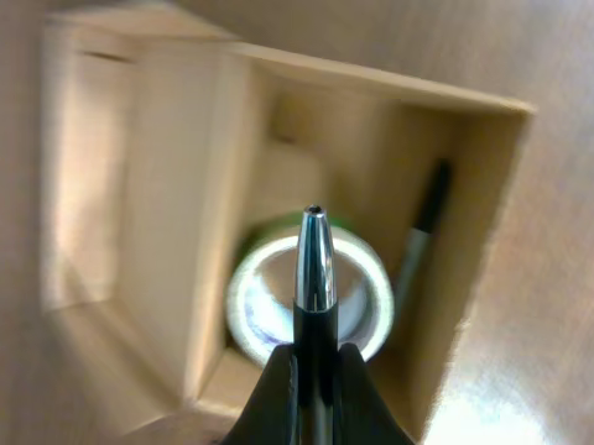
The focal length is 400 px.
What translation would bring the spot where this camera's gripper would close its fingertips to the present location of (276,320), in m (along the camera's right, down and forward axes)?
(-0.020, 0.037, 0.198)

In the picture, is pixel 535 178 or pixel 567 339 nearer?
pixel 535 178

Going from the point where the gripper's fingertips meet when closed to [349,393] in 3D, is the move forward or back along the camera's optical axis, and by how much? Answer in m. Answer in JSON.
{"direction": "back", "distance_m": 0.028}

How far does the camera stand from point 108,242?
30.4cm

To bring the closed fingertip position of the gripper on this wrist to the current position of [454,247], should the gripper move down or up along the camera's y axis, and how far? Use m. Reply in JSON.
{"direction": "up", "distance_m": 0.020}

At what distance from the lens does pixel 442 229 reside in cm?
25.5

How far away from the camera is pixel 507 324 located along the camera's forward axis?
0.294 m

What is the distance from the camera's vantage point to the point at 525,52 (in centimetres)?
24.5

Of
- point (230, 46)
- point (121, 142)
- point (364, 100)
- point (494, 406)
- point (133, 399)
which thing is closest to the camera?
point (230, 46)

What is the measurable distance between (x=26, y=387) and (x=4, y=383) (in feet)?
0.064

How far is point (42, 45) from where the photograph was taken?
27.7 centimetres

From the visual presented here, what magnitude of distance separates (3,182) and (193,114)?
199 millimetres

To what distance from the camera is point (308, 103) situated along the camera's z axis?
0.266 meters

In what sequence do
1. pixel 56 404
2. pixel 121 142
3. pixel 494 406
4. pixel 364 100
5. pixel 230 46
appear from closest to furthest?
pixel 230 46
pixel 364 100
pixel 121 142
pixel 494 406
pixel 56 404

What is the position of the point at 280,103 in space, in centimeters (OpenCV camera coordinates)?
(-1.1, -7.9, 26.8)

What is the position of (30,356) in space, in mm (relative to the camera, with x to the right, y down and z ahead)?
(-221, 112, 346)

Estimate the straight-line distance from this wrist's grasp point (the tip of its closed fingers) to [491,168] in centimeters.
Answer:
13.7

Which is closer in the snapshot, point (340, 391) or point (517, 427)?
point (340, 391)

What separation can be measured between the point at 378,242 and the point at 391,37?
13.6 centimetres

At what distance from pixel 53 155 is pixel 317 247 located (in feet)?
0.818

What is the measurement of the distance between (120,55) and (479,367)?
343mm

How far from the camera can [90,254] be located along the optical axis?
0.299 m

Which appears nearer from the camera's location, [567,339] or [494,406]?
[567,339]

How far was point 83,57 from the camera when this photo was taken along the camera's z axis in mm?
270

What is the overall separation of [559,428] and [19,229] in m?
0.456

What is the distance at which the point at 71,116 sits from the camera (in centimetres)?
26.8

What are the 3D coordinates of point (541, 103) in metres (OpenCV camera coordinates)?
(0.160, -0.078, 0.252)
